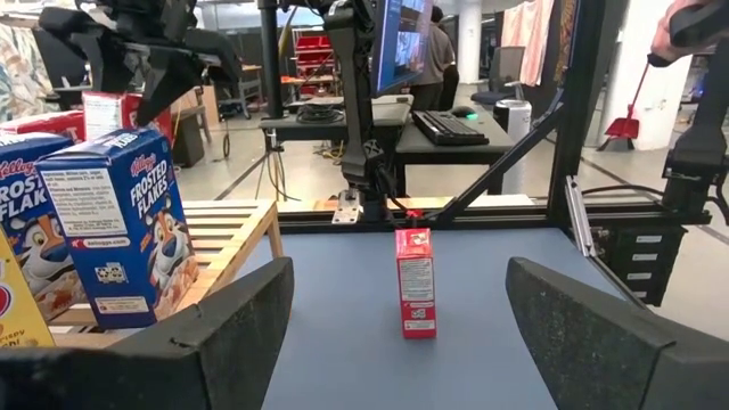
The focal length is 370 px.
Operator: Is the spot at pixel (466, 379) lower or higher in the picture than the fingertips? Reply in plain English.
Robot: In the picture, the spot at pixel (466, 379) appears lower than the fingertips.
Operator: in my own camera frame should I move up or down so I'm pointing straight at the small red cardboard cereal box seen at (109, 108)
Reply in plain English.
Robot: For the fingers to point right at the small red cardboard cereal box seen at (109, 108), the wrist-cam view says move up.
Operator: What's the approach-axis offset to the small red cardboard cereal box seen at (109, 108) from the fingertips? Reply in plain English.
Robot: The small red cardboard cereal box seen at (109, 108) lies ahead of the gripper tips, along the gripper axis, by 25.5cm.
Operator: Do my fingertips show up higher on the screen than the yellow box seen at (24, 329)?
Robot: Yes.
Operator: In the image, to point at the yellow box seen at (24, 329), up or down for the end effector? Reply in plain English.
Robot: From the wrist cam's viewpoint, getting the tool on the yellow box seen at (24, 329) means going down.
